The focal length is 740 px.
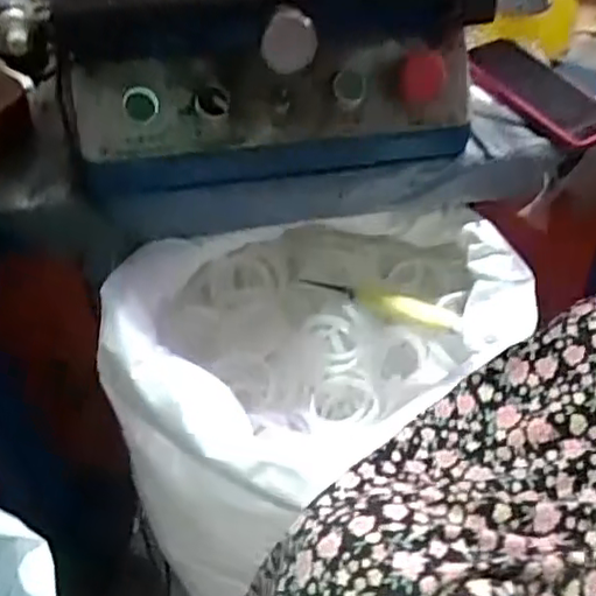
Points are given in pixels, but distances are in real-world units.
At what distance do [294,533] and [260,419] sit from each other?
0.219m

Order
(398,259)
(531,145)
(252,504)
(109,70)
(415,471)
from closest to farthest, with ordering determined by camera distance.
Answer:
(415,471) < (252,504) < (109,70) < (531,145) < (398,259)

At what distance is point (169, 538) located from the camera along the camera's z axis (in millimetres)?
676

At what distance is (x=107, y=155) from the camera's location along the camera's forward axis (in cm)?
61.8

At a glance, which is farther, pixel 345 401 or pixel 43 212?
pixel 345 401

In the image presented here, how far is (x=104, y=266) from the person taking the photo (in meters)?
0.707

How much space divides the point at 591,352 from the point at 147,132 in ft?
1.279

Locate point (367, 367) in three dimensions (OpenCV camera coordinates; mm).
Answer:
(66, 66, 690)

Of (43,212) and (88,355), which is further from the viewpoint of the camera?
(88,355)

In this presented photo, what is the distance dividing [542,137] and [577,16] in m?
0.230

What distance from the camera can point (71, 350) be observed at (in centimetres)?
75.4

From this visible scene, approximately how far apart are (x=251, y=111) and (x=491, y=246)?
0.875 feet

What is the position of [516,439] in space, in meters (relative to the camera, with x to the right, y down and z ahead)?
(0.148, 0.096, 0.496)

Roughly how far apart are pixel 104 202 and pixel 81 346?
7.17 inches

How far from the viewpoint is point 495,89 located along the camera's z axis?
0.740 m

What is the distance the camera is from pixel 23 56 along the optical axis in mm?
796

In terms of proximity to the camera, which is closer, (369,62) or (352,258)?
(369,62)

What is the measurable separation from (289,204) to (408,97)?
158 mm

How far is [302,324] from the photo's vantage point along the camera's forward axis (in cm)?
71.9

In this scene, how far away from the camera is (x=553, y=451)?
486 millimetres

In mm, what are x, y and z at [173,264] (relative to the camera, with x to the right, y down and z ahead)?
(-113, -30, 671)

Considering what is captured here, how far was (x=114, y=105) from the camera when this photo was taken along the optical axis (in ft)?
2.017

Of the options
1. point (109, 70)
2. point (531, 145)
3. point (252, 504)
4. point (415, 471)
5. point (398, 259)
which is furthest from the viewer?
point (398, 259)
